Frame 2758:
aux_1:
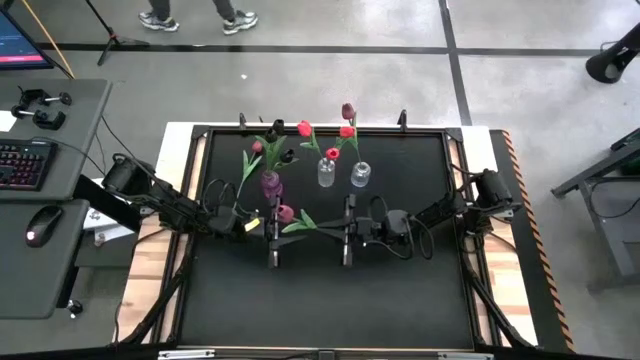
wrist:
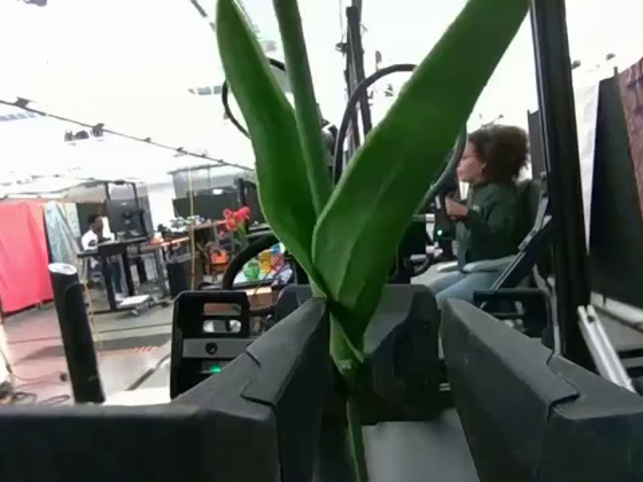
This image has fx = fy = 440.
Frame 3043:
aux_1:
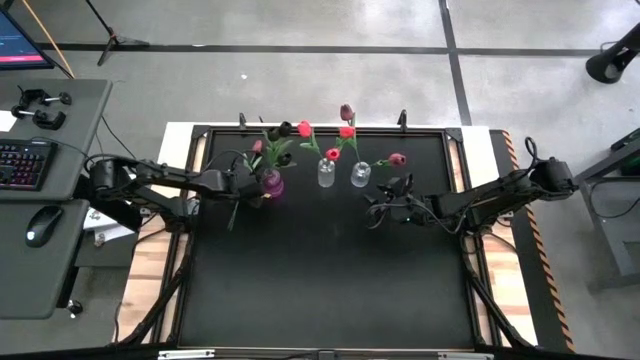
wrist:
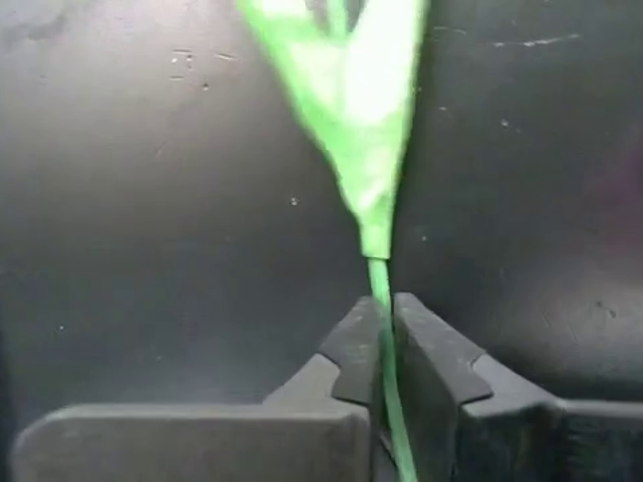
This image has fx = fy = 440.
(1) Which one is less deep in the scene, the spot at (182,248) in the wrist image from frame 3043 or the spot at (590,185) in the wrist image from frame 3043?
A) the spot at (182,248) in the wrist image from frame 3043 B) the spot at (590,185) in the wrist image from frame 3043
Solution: B)
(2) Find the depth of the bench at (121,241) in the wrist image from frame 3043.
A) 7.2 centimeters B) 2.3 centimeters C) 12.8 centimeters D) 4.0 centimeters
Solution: C)
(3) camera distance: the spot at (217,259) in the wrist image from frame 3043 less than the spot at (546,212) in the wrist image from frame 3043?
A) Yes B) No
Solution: B)
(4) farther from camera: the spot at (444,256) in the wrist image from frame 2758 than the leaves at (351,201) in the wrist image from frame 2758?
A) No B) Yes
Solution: B)
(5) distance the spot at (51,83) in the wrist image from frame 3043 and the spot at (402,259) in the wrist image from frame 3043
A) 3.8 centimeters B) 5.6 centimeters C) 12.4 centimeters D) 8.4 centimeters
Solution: C)
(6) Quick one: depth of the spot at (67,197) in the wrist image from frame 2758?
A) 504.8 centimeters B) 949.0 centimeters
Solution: A)
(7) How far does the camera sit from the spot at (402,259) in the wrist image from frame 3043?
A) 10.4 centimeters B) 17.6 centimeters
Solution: A)
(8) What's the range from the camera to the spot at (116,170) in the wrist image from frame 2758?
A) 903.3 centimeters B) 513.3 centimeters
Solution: B)
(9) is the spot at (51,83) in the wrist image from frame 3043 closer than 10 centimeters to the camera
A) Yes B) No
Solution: B)
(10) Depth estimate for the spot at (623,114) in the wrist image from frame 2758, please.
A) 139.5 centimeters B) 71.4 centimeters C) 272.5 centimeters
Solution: C)
